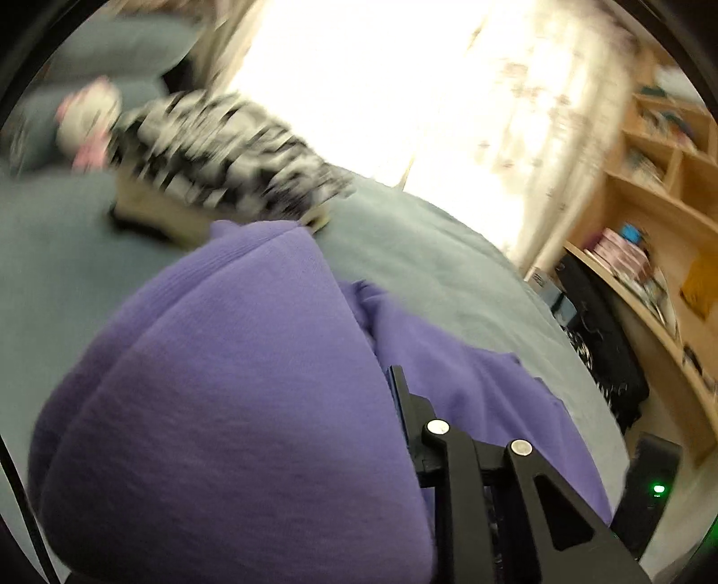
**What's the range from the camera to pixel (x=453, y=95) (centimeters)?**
85 cm

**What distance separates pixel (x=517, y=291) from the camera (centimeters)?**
71 cm

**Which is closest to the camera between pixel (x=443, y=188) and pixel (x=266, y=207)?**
pixel (x=266, y=207)

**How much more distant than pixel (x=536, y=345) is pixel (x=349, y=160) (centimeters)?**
59 cm

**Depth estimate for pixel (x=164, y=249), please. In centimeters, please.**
24 cm

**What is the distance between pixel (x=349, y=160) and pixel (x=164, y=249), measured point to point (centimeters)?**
102 cm

